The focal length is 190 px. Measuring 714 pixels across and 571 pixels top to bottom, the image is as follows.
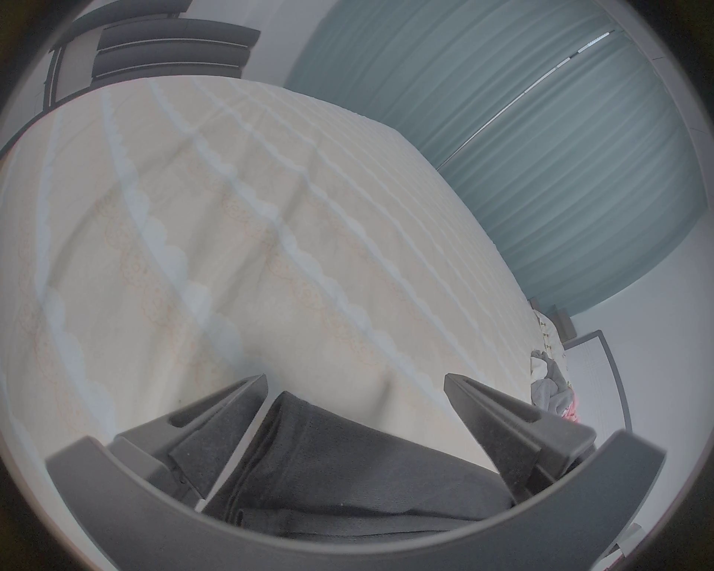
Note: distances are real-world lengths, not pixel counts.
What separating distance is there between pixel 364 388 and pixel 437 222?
1.282ft

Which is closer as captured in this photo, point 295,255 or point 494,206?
point 295,255

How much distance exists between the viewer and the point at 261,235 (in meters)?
0.128

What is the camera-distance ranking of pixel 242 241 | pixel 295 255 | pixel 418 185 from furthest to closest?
pixel 418 185, pixel 295 255, pixel 242 241

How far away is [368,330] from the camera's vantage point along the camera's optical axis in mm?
149

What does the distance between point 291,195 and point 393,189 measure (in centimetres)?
22.6

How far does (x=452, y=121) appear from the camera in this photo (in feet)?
2.968

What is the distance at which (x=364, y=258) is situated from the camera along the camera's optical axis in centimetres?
18.7

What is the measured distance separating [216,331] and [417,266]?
227 mm

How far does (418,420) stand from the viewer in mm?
134

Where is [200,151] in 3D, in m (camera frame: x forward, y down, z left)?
(0.124, -0.124, 0.143)

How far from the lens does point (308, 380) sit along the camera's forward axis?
0.344 ft

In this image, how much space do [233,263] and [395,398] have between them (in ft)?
0.487

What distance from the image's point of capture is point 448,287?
0.275 metres

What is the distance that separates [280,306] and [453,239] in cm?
42.2

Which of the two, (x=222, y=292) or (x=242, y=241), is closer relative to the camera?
(x=222, y=292)

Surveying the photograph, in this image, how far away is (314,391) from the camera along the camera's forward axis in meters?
0.103

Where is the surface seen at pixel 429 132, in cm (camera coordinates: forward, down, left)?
(101.5, -100.3, -47.9)

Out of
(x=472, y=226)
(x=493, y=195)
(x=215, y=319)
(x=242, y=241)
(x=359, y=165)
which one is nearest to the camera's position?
(x=215, y=319)

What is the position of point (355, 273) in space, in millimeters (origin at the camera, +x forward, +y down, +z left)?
(170, -11, 1)

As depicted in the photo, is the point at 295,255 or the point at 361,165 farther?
the point at 361,165

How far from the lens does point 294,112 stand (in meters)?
0.278
